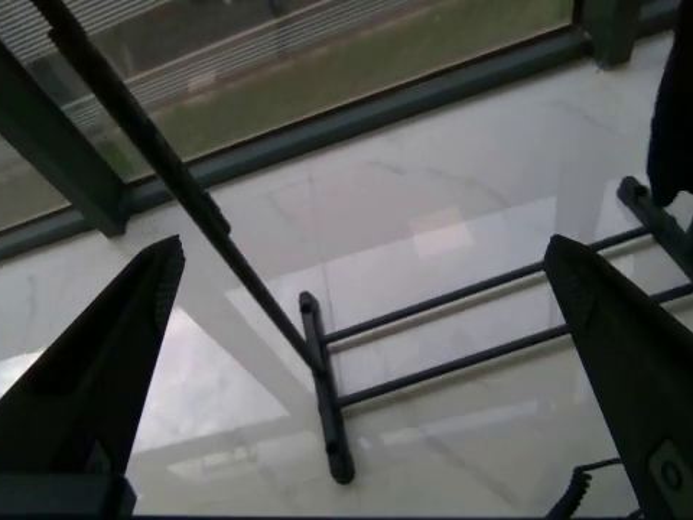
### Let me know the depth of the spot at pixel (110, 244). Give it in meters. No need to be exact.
1.30 meters.

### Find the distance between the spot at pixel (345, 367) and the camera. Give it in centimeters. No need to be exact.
92 centimeters.

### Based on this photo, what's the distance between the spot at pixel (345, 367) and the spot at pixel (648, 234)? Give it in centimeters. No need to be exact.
63 centimeters.

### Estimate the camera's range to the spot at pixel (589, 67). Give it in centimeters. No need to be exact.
123 centimeters.

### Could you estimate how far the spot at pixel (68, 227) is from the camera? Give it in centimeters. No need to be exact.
133 centimeters.

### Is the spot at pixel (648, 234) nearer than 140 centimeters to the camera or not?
Yes.

